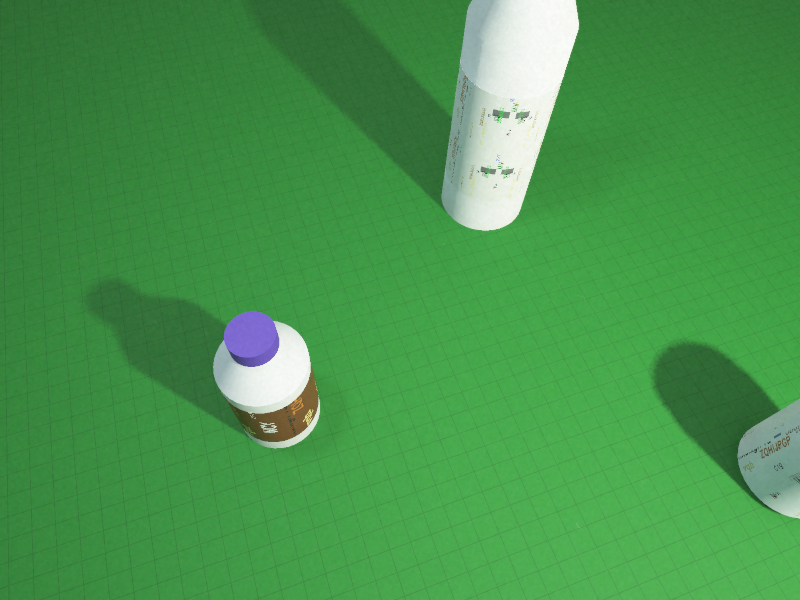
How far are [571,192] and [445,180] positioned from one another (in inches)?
5.11

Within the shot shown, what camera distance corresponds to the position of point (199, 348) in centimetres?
47.0

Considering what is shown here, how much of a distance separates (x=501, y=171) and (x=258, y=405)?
264 millimetres

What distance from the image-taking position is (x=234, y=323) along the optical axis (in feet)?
1.126

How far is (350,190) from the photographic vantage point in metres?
0.559

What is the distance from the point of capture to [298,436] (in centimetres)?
42.4

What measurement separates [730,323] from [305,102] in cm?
45.8

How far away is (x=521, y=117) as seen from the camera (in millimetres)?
426

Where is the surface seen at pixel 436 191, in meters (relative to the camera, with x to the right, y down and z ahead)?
(0.035, -0.104, 0.562)

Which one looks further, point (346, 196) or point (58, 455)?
point (346, 196)

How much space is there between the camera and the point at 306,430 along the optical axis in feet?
1.401

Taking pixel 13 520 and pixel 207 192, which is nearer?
pixel 13 520

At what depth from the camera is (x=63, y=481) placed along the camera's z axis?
41.4cm

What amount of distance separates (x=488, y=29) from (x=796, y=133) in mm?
431

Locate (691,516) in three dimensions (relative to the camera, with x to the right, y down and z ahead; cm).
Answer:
(20.6, 15.3, 41.6)

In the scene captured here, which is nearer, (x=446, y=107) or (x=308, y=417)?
(x=308, y=417)

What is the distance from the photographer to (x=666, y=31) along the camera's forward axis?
702 millimetres

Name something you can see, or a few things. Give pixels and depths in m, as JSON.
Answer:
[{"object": "bottle", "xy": [267, 380], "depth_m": 0.351}]
